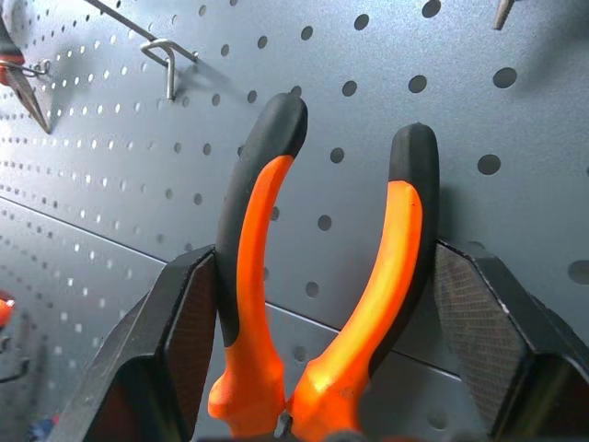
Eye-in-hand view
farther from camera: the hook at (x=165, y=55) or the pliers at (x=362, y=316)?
The hook is more distant.

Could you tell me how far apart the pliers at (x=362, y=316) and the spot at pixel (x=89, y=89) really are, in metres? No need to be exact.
Around 0.27 m.

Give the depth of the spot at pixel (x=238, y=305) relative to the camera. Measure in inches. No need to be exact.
Its depth is about 3 in.

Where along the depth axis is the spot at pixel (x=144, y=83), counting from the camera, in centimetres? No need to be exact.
Roughly 21 cm from the viewpoint.

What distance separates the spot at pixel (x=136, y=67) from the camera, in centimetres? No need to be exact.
I'd estimate 22 cm.

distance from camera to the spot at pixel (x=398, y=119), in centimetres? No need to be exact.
The depth is 12 cm.

